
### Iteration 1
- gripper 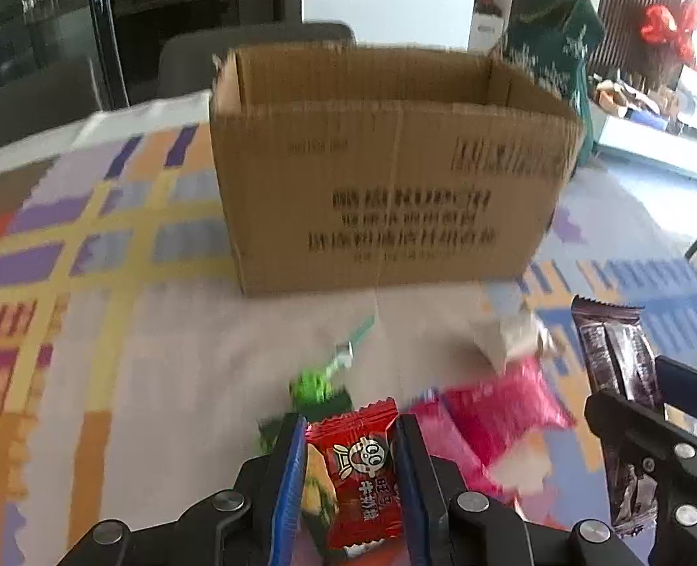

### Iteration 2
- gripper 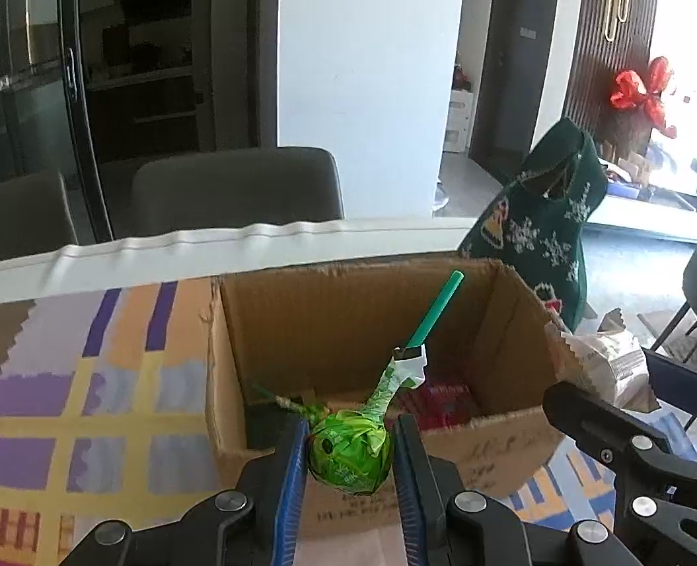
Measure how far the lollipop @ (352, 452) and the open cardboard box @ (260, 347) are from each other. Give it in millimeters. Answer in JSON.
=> {"value_mm": 233}
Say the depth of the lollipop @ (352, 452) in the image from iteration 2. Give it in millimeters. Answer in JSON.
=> {"value_mm": 103}
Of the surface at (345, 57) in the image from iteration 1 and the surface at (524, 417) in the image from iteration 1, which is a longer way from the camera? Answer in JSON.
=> {"value": "surface at (345, 57) in the image from iteration 1"}
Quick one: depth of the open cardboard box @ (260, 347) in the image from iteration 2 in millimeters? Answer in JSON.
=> {"value_mm": 324}
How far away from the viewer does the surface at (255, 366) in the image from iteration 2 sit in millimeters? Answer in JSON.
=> {"value_mm": 335}
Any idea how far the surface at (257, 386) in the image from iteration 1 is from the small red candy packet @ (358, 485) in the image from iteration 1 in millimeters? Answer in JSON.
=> {"value_mm": 156}
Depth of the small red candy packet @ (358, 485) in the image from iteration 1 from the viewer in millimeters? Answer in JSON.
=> {"value_mm": 104}
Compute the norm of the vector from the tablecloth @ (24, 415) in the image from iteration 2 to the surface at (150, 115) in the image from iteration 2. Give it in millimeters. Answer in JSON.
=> {"value_mm": 3160}
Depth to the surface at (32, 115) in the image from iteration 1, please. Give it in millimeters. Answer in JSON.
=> {"value_mm": 641}
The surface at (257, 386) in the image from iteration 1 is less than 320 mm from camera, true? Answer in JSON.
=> {"value": true}
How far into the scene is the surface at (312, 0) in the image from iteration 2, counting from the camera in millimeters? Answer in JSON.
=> {"value_mm": 1042}
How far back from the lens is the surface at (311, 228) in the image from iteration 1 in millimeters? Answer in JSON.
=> {"value_mm": 255}
